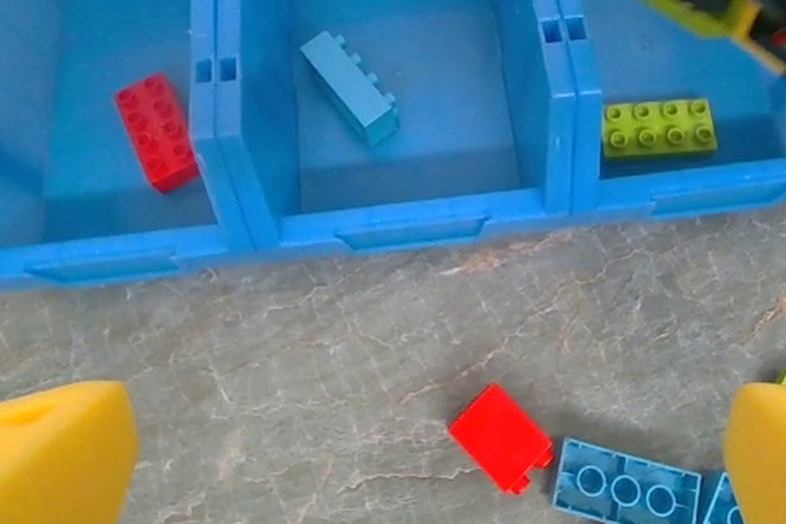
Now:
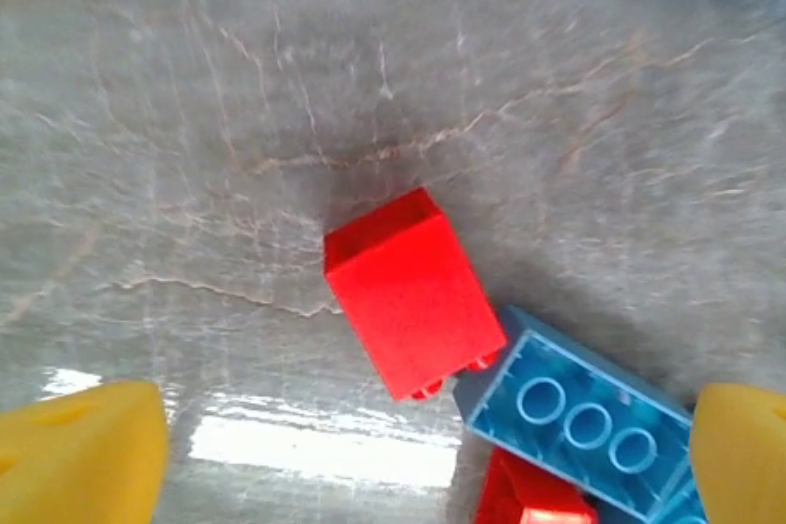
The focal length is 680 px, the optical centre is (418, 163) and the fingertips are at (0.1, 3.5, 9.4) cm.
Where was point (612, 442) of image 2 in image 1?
[645, 497]
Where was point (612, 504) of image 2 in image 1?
out of view
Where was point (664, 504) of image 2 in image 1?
out of view
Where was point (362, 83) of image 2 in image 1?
[442, 341]
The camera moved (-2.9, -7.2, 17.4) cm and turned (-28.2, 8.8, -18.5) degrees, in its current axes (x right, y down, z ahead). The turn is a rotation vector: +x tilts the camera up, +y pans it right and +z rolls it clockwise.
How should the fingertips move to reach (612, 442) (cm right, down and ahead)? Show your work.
In image 1: (645, 497)
Lens distortion: small
Corrected for the turn = (645, 497) rotated by (28.2, -8.8, 18.5) degrees = (464, 170)
Shift in y = 170 - 442 = -272 px
Pixels from centre = 170 - 163 = 7 px
Depth = (focal length * move down - pixels from centre * move ahead) / shift = (680 * (-7.2) - 7 * 17.4) / (-272) = (-4896 - 121.8) / (-272) = -5017.8 / (-272) = 18.4 cm
Right of the camera = (x - centre x) * depth / focal length = (612 - 418) * 18.4 / 680 = 5.2 cm
Down from the camera = (y - centre y) * depth / focal length = (442 - 163) * 18.4 / 680 = 7.5 cm
From the fingertips = (right, down, depth) - fingertips = (5.2, 7.5, 18.4) - (0.1, 3.5, 9.4) = (5.1, 4.0, 9.0) cm
If I closed now, would that point be between the fingertips? no
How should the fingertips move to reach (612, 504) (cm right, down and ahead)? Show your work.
In image 1: out of view, so can't triangulate
Depth by eye: about 18.7 cm
Right of the camera = (x - centre x) * depth / focal length = (612 - 418) * 18.7 / 680 = 5.3 cm
Down from the camera = (y - centre y) * depth / focal length = (504 - 163) * 18.7 / 680 = 9.4 cm
From the fingertips = (right, down, depth) - fingertips = (5.3, 9.4, 18.7) - (0.1, 3.5, 9.4) = (5.2, 5.9, 9.3) cm
If I closed now, would that point be between the fingertips? no
